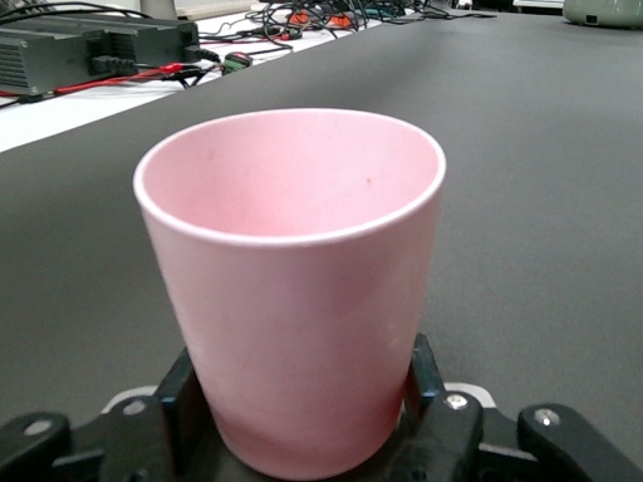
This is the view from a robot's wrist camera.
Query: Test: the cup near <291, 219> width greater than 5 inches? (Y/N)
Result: N
